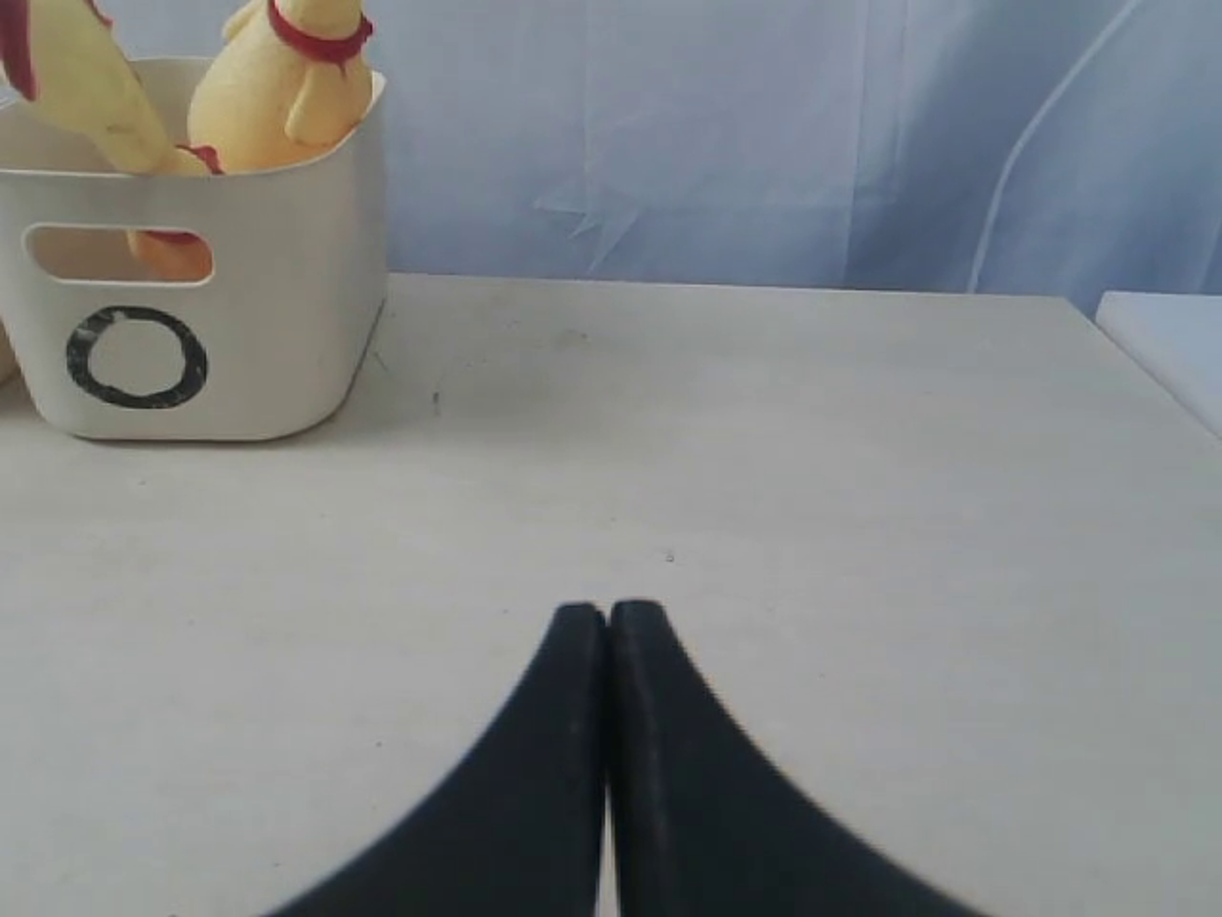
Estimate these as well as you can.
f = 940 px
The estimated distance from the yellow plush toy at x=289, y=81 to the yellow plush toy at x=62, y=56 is 156 millimetres.
